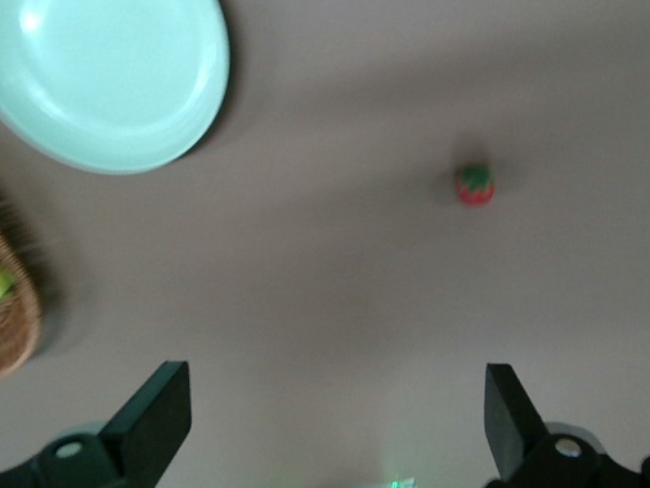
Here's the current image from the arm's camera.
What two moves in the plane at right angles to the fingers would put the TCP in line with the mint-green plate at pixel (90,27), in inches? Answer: Left 7.9 in, up 6.4 in
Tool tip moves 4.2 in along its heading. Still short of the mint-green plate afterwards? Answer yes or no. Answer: Yes
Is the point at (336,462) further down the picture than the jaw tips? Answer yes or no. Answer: Yes
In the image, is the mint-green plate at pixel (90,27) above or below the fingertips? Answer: Above
